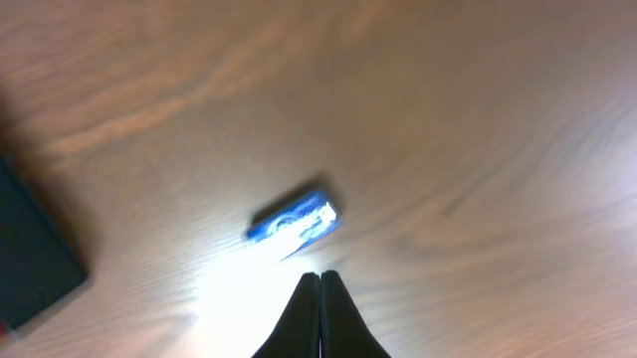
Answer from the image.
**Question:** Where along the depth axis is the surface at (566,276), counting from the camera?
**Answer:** Approximately 11.9 in

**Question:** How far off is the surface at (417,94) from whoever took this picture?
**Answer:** Approximately 10.7 in

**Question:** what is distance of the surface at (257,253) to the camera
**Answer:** Approximately 12.0 in

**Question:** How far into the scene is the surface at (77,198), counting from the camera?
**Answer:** Approximately 11.7 in

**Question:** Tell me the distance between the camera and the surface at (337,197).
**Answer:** Approximately 11.5 in

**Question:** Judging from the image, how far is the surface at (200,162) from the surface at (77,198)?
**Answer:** Approximately 4.9 in

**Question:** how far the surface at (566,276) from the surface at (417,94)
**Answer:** Approximately 8.8 in

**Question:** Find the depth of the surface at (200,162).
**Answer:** Approximately 11.3 in

